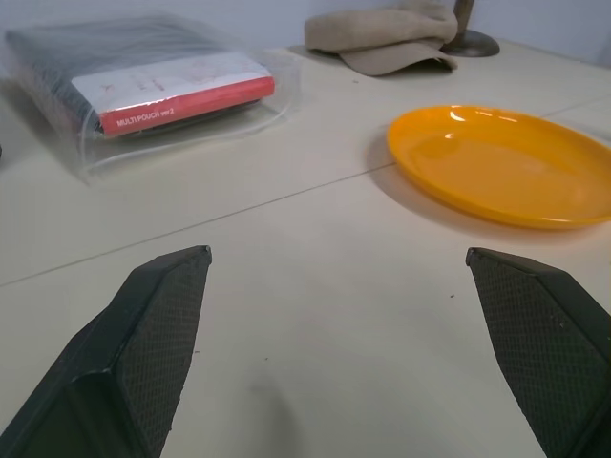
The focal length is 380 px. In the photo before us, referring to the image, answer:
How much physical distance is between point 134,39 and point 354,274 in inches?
13.29

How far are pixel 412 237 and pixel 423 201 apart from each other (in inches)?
1.77

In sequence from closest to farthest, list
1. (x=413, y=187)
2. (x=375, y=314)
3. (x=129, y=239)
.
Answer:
1. (x=375, y=314)
2. (x=129, y=239)
3. (x=413, y=187)

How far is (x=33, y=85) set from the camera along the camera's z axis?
0.350 meters

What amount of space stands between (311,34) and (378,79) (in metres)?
0.140

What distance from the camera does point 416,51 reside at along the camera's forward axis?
523mm

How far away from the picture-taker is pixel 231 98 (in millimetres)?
339

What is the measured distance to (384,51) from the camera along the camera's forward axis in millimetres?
534

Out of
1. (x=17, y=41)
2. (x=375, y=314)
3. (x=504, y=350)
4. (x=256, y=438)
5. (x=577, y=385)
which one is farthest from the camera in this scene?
(x=17, y=41)

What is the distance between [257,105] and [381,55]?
0.223 meters

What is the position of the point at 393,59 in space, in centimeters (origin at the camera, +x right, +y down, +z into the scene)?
(12.2, -23.8, 52.2)

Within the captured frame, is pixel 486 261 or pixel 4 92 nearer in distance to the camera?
pixel 486 261

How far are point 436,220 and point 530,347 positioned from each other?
0.202 m

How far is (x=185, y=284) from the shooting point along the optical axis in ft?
0.275

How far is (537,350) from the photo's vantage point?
7.3 cm

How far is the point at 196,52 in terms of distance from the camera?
1.203 ft

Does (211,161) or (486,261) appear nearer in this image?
(486,261)

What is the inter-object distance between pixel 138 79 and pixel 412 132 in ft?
0.812

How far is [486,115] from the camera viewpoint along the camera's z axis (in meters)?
0.386

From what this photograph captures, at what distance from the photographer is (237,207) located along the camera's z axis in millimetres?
274

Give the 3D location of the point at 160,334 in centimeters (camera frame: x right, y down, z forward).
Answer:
(-2.7, 1.9, 6.9)

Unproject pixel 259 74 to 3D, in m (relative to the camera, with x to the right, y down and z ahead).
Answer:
(-0.044, -0.147, 0.354)

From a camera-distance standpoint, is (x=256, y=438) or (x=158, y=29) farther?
(x=158, y=29)
